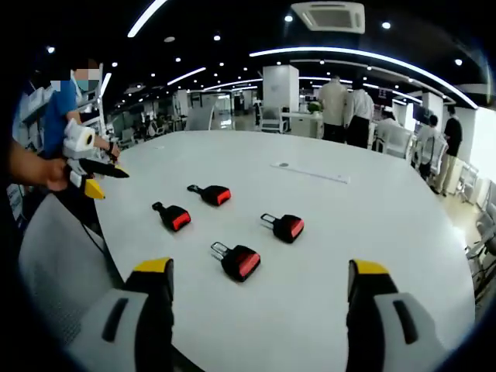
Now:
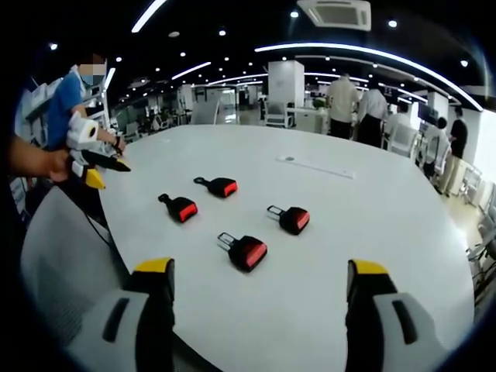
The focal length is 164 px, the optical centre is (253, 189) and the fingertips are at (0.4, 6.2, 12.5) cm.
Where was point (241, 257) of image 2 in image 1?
[235, 267]
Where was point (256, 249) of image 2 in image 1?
[249, 259]
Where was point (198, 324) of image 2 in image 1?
[193, 333]
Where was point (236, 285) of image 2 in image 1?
[230, 295]
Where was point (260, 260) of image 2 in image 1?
[253, 269]
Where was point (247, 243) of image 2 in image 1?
[240, 253]
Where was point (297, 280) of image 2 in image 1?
[291, 289]
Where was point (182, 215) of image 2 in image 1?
[175, 224]
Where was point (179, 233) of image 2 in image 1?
[172, 242]
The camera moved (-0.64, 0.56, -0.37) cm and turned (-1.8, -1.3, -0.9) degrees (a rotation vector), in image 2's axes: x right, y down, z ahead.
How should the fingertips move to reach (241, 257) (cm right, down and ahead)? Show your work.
Same point in image 1: (235, 267)
Lens distortion: small
With the camera's turn undone = (235, 267) rotated by (1.8, 1.3, 0.9) degrees = (238, 260)
Disparity in x = 238 - 241 = -3 px, too small to triangulate
Depth ~ 22.3 cm
Right of the camera ~ -1.8 cm
Down from the camera ~ 9.9 cm
Offset = (right, down, depth) - fingertips = (-1.8, 9.9, 22.3) - (0.4, 6.2, 12.5) = (-2.2, 3.7, 9.8) cm
If I closed now, would that point be between the fingertips? no
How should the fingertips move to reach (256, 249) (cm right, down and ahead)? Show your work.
Same point in image 1: (249, 259)
Lens distortion: small
With the camera's turn undone = (249, 259) rotated by (1.8, 1.3, 0.9) degrees = (252, 253)
Disparity in x = 252 - 256 = -4 px, too small to triangulate
Depth ~ 23.2 cm
Right of the camera ~ 0.3 cm
Down from the camera ~ 9.0 cm
Offset = (right, down, depth) - fingertips = (0.3, 9.0, 23.2) - (0.4, 6.2, 12.5) = (-0.1, 2.8, 10.7) cm
If I closed now, would that point be between the fingertips? no
